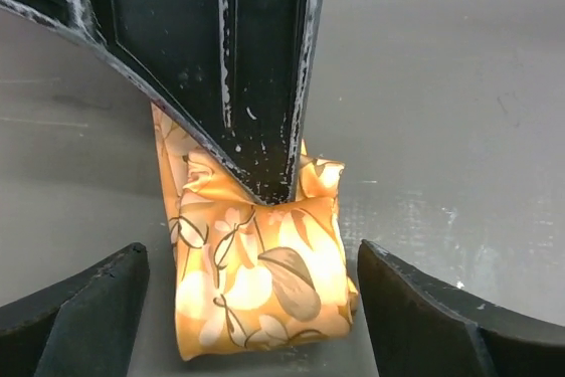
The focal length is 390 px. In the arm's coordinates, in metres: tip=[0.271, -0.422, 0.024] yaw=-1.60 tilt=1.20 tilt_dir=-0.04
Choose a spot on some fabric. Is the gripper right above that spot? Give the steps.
Fabric: pixel (264, 284)
Where the gripper would land: (250, 252)
Error right in the picture ≈ 0.004 m
Error up in the picture ≈ -0.016 m
Picture right, in the arm's axes = (cos(yaw), sin(yaw)) = (cos(-1.60), sin(-1.60)) = (-0.029, -1.000)
Picture up, in the arm's axes = (-sin(yaw), cos(yaw)) = (1.000, -0.029)
Move = error right * picture right + error up * picture up = 0.004 * (-0.029, -1.000) + (-0.016) * (1.000, -0.029) = (-0.016, -0.004) m
Goal = tip + move = (0.271, -0.422) + (-0.016, -0.004) = (0.255, -0.426) m
Distance to move = sqrt((-0.016)^2 + (-0.004)^2) = 0.016 m
Lined up (within 0.02 m)? 0.016 < 0.02, so yes
